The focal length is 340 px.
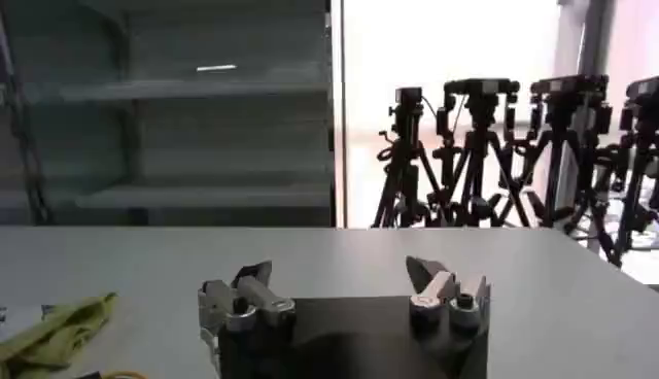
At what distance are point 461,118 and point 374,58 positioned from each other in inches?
19.38

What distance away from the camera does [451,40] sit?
1.48 m

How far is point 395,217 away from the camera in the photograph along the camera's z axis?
1.18 m

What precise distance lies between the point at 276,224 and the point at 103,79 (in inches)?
34.82

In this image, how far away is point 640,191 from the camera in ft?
3.71

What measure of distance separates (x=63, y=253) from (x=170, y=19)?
1.19m

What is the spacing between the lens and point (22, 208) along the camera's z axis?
3.780ft

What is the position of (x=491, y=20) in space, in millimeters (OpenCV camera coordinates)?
(679, -754, 1451)

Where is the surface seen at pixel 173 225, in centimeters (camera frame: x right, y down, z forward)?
(-71.3, 12.9, 151.3)

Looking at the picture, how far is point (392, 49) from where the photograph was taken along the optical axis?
148.2cm

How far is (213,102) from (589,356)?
1431 millimetres

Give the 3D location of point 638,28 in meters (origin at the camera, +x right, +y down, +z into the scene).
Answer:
(1.265, -0.693, 1.403)

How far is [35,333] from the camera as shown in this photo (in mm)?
324

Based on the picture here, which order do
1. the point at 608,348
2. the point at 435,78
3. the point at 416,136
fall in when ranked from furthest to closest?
the point at 435,78
the point at 416,136
the point at 608,348

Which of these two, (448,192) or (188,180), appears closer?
(448,192)

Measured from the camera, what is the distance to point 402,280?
434mm

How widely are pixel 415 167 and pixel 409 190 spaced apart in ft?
0.24

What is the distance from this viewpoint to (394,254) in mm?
510

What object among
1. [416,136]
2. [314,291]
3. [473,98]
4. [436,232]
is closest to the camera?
[314,291]

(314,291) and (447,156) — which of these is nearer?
(314,291)

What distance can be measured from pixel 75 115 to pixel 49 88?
118 mm

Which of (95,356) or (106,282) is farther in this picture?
(106,282)

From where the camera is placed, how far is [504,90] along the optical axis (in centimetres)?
115.2
